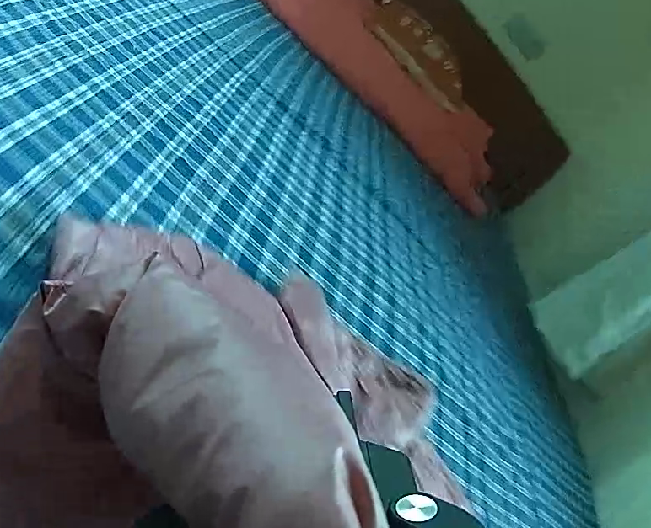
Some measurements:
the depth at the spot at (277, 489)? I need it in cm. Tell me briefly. The spot at (277, 489) sits 6.8 centimetres from the camera.
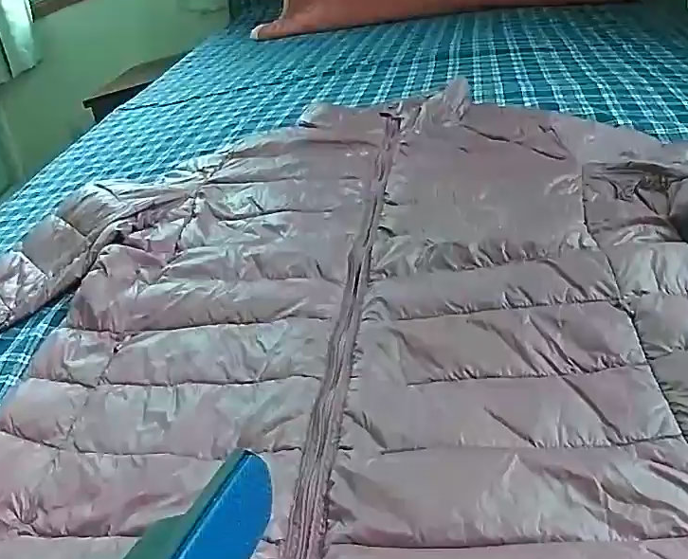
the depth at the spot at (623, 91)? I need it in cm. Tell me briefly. The spot at (623, 91) sits 67.7 centimetres from the camera.
